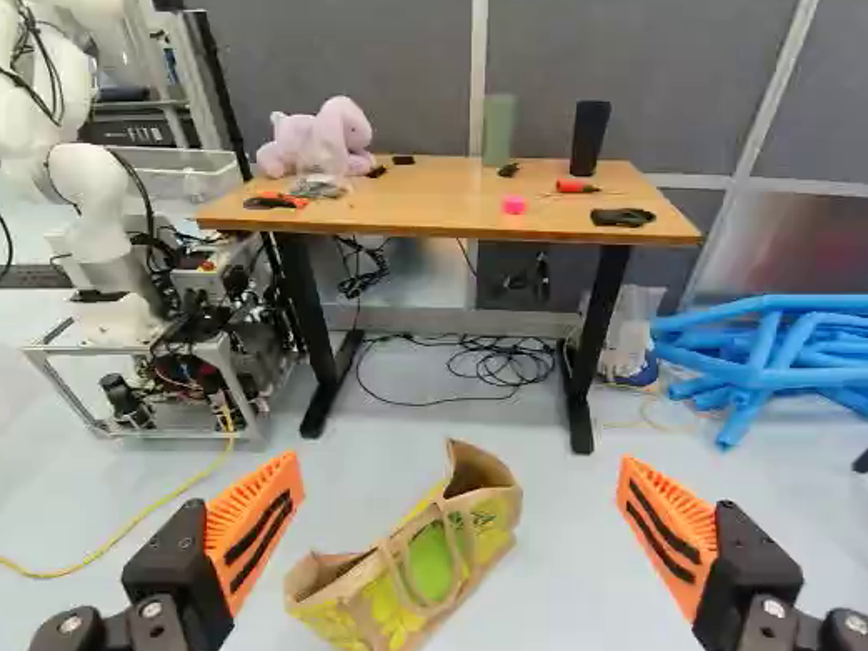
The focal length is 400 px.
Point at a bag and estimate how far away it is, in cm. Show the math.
Position in the image: (374, 601)
Opposite edges: (325, 639), (501, 463)
Size in the image = sqrt((501 - 325)^2 + (639 - 463)^2) = 249 px
Physical size ≈ 46.9 cm
Distance from the camera = focal length * physical size / size in the image = 400 * 46.9 / 249 = 75.3 cm
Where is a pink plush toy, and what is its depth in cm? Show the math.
Position in the image: (327, 144)
Opposite edges: (273, 138), (370, 135)
Size in the image = sqrt((370 - 273)^2 + (138 - 135)^2) = 97 px
Physical size ≈ 24.4 cm
Distance from the camera = focal length * physical size / size in the image = 400 * 24.4 / 97 = 100.6 cm
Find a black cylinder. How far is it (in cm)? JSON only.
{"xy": [593, 114], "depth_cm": 101.1}
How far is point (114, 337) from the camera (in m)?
0.954
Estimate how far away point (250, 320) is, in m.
1.173
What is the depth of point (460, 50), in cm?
114.3
